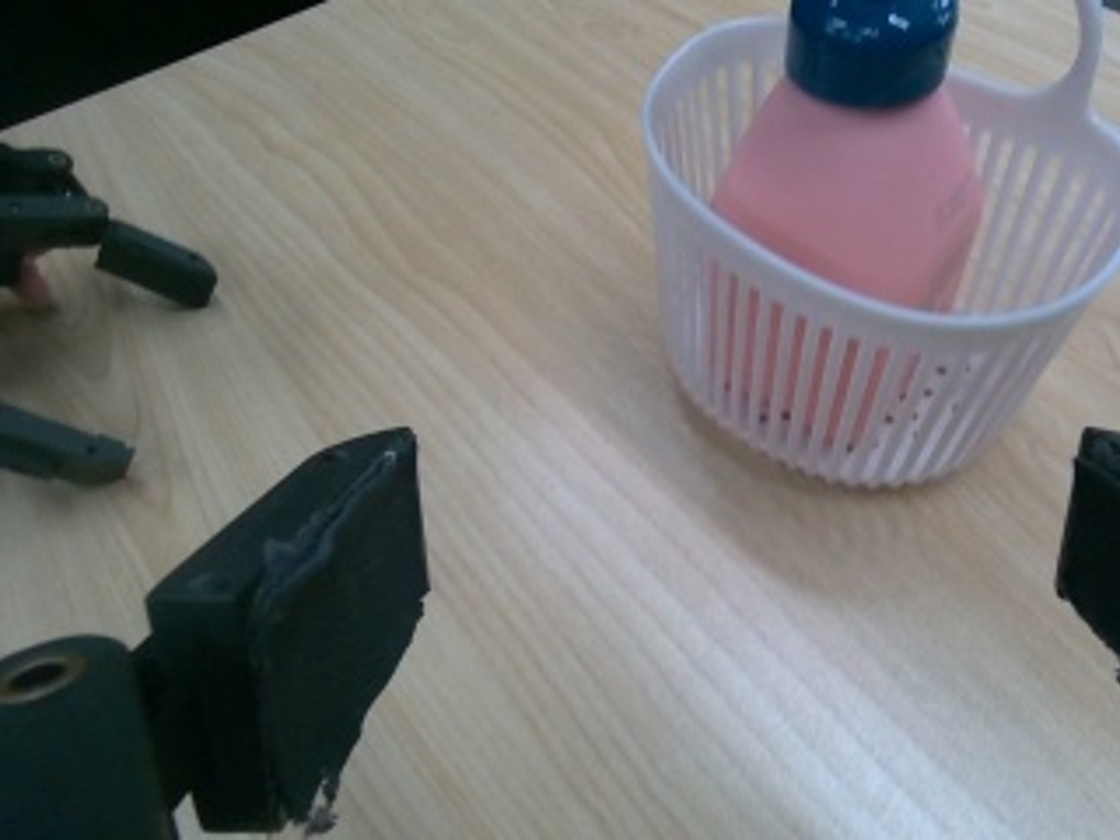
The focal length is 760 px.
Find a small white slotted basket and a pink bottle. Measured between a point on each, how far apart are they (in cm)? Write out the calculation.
Small white slotted basket: pixel (908, 379), depth ≈ 18.7 cm
Pink bottle: pixel (848, 187), depth ≈ 18.3 cm
Difference across the image ≈ 4.9 cm
Depth difference = 18.7 − 18.3 = 0.4 cm
Distance = √(difference across the image² + depth difference²) = √(4.9² + 0.4²) = 4.9 cm
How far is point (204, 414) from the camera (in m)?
0.283
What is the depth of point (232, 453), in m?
0.272
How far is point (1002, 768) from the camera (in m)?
0.196
